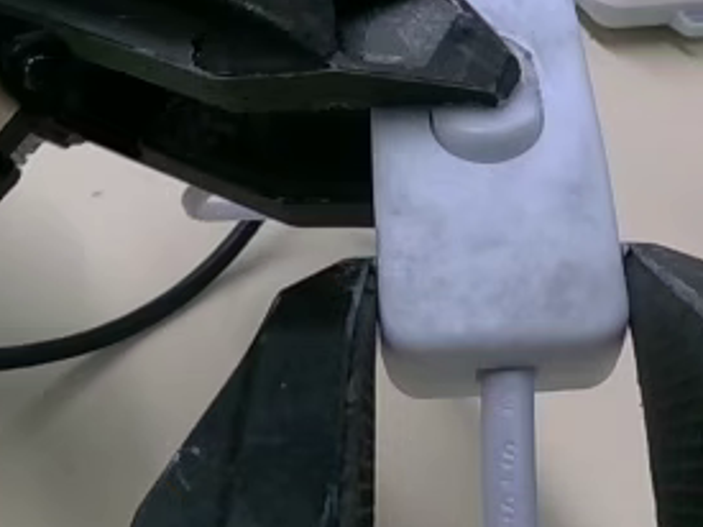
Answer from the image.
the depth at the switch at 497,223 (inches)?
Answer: 3.9 in
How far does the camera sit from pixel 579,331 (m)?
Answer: 0.094 m
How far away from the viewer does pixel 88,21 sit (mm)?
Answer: 111 mm
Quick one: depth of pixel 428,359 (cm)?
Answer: 9.6 cm
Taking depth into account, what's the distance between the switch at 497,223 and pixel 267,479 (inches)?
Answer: 1.6 in
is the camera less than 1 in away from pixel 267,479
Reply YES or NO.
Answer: NO
